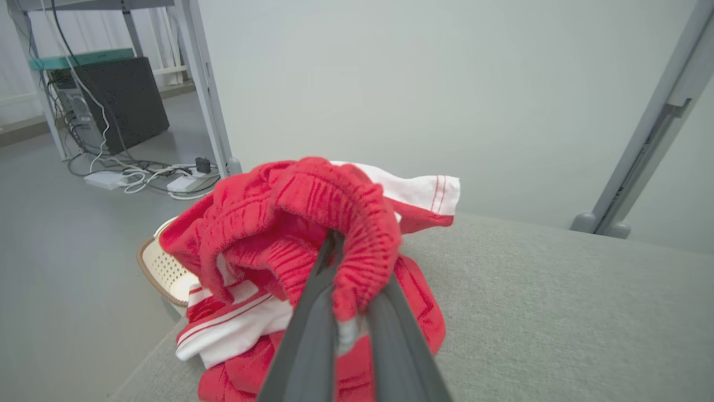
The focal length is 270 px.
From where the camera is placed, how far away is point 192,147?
1593 mm

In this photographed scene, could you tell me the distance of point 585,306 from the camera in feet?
0.793

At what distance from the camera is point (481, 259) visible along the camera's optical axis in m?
0.300

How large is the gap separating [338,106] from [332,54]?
0.113 metres

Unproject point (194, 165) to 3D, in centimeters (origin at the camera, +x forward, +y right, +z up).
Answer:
(138.3, -82.5, 24.5)

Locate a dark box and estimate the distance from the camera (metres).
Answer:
[117, 101], 1.388 metres

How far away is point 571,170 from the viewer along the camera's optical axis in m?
0.591

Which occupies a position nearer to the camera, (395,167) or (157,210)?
(395,167)

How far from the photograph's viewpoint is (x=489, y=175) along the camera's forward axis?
0.652 metres

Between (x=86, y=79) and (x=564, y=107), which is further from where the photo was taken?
(x=86, y=79)

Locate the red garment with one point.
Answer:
(290, 223)

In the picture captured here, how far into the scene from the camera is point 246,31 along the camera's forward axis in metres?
0.636

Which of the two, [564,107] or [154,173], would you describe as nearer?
[564,107]

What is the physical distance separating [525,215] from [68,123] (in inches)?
78.64

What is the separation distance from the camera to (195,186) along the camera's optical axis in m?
1.234

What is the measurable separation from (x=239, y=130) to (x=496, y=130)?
0.677 meters

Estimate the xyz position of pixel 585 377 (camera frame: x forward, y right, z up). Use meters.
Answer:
(0.187, 0.163, -0.117)

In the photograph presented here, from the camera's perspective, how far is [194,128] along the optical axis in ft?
5.997

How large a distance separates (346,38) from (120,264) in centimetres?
93.9
